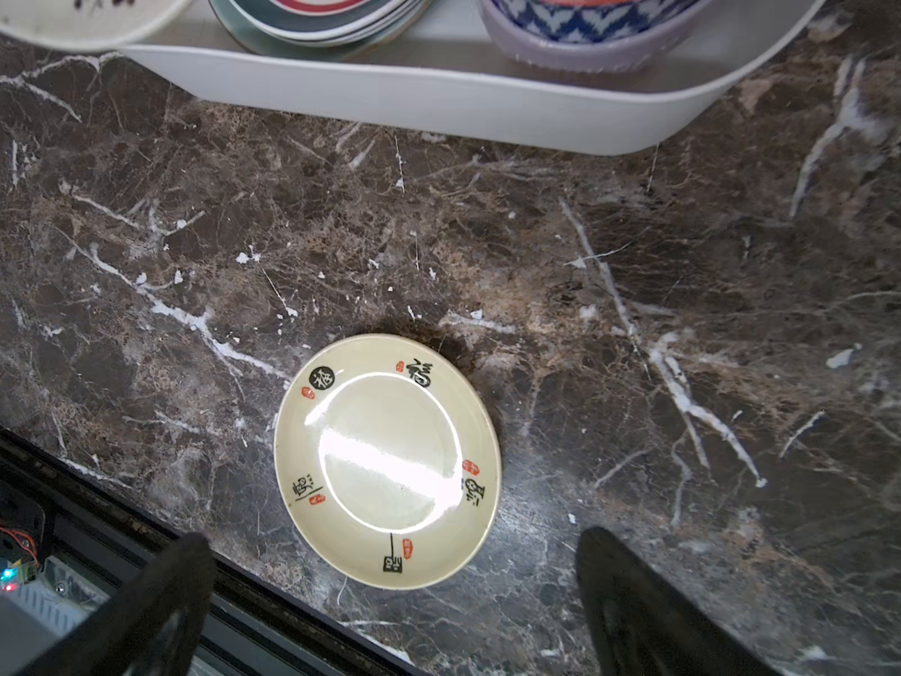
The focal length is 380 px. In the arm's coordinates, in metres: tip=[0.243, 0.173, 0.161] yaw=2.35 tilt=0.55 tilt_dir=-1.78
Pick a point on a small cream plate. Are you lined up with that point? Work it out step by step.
Small cream plate: pixel (388, 462)
Going straight down, the gripper lands at: (467, 418)
Gap right in the picture ≈ -0.052 m
Gap up in the picture ≈ -0.031 m
Picture right, in the arm's axes = (cos(yaw), sin(yaw)) = (cos(2.35), sin(2.35)) = (-0.703, 0.711)
Picture up, in the arm's axes = (-sin(yaw), cos(yaw)) = (-0.711, -0.703)
Move = gap right × picture right + gap up × picture up = -0.052 × (-0.703, 0.711) + (-0.031) × (-0.711, -0.703) = (0.059, -0.015) m
Target = tip + move = (0.243, 0.173) + (0.059, -0.015) = (0.302, 0.158) m
Distance to move = √(0.059² + (-0.015)²) = 0.061 m
Lined up (within 0.02 m)? 0.061 ≥ 0.02, so no
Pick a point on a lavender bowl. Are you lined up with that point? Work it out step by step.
Lavender bowl: pixel (575, 49)
Going straight down, the gripper lands at: (467, 418)
Gap right in the picture ≈ 0.052 m
Gap up in the picture ≈ 0.155 m
Picture right, in the arm's axes = (cos(yaw), sin(yaw)) = (cos(2.35), sin(2.35)) = (-0.703, 0.711)
Picture up, in the arm's axes = (-sin(yaw), cos(yaw)) = (-0.711, -0.703)
Move = gap right × picture right + gap up × picture up = 0.052 × (-0.703, 0.711) + 0.155 × (-0.711, -0.703) = (-0.147, -0.072) m
Target = tip + move = (0.243, 0.173) + (-0.147, -0.072) = (0.096, 0.101) m
Distance to move = √((-0.147)² + (-0.072)²) = 0.164 m
Lined up (within 0.02 m)? 0.164 ≥ 0.02, so no
